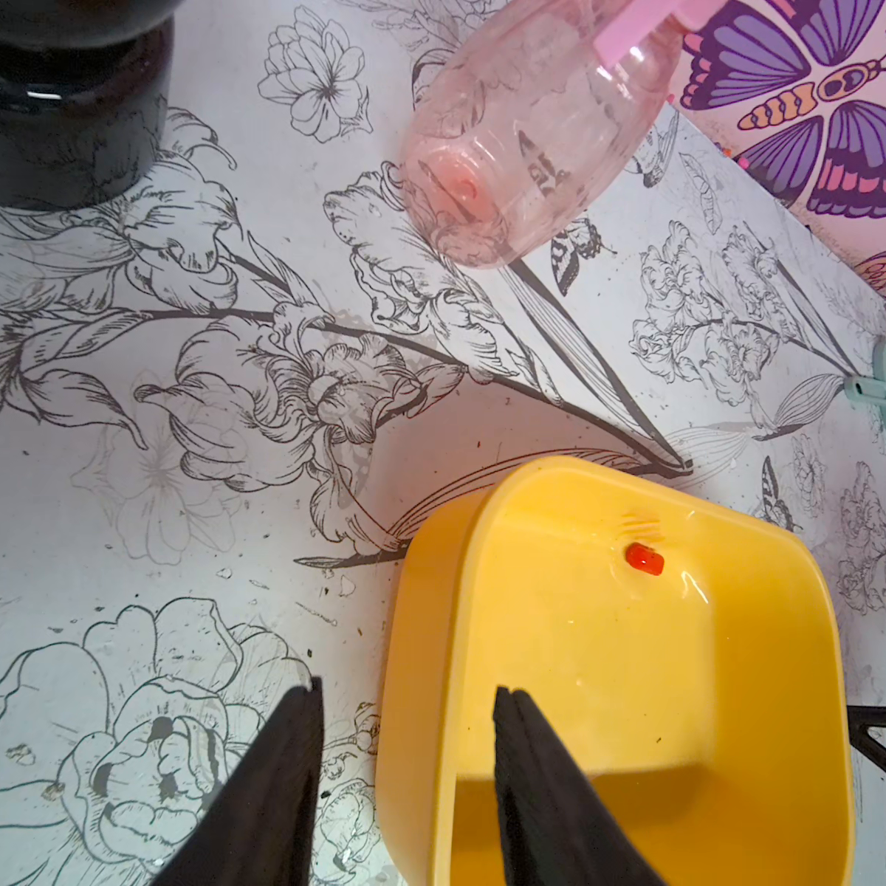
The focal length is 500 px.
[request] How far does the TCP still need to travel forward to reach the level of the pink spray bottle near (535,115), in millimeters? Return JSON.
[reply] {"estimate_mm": 154}
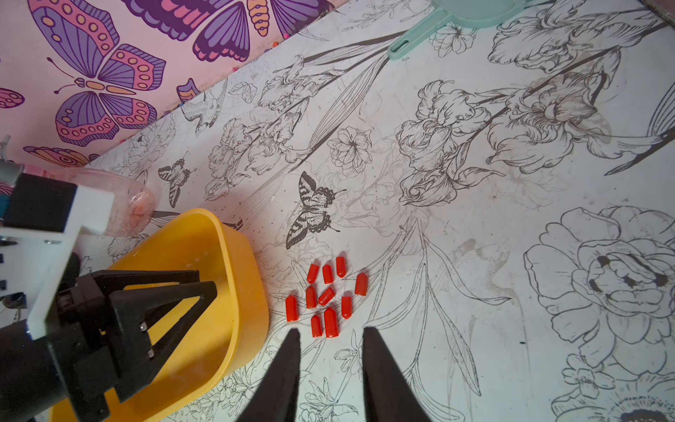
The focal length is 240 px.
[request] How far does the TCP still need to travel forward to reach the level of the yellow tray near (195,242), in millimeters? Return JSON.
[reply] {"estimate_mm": 175}
